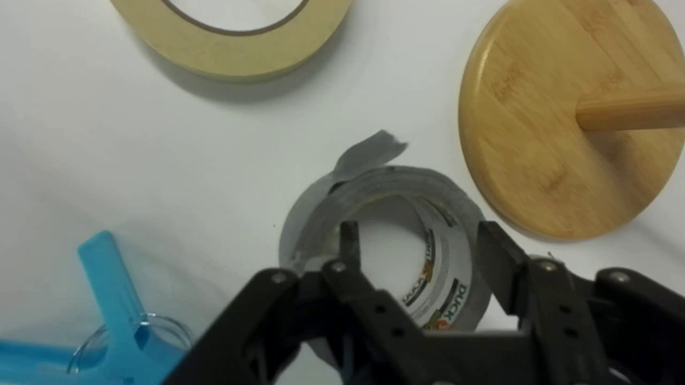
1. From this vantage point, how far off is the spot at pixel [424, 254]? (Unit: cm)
Around 24 cm.
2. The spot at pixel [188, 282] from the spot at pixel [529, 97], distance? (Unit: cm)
Around 22 cm.
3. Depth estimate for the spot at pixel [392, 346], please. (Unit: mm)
Around 83 mm.
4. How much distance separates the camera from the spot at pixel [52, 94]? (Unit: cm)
Around 19 cm.
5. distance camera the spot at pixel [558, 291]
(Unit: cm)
Around 10 cm.
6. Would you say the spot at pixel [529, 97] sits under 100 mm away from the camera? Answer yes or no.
No.
